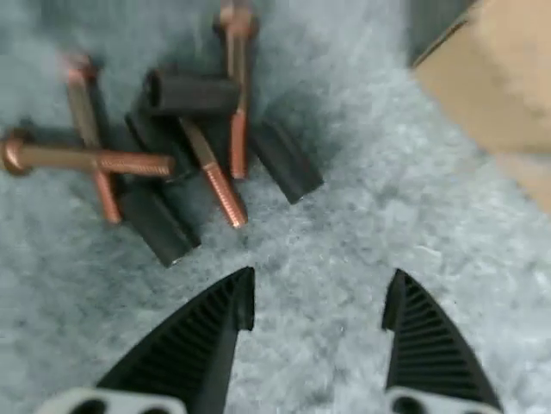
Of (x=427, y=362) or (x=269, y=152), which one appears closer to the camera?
(x=427, y=362)

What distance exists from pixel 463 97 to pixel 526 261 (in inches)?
3.29

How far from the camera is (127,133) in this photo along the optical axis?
6.63 inches

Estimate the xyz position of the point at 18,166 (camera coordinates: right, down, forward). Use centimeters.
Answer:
(-10.6, -1.6, 15.5)

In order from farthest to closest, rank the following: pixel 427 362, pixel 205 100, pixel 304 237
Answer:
pixel 304 237 > pixel 205 100 > pixel 427 362

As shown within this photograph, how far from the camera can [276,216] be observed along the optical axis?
173 millimetres

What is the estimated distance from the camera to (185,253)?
0.512 ft

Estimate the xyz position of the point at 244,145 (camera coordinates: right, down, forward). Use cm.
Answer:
(-1.8, -2.7, 16.8)

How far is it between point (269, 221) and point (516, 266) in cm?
11.7

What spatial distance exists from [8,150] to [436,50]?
0.568 feet

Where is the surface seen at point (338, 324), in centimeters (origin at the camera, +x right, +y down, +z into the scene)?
(2.4, 5.2, 17.3)

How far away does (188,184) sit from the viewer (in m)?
0.170

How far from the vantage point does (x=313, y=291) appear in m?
0.173

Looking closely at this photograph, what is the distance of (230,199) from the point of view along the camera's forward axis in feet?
0.536

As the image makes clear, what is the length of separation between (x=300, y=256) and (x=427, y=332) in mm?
83

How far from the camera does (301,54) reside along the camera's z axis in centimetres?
17.8

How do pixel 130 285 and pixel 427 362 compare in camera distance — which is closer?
pixel 427 362

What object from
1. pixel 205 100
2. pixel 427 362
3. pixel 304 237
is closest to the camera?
pixel 427 362

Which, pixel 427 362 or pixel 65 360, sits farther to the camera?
pixel 65 360

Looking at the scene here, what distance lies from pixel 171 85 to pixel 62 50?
0.065 meters

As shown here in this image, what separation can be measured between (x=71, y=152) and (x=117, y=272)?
52 millimetres

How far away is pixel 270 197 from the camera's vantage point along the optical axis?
0.567ft

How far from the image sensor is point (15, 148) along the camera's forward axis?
0.152 m
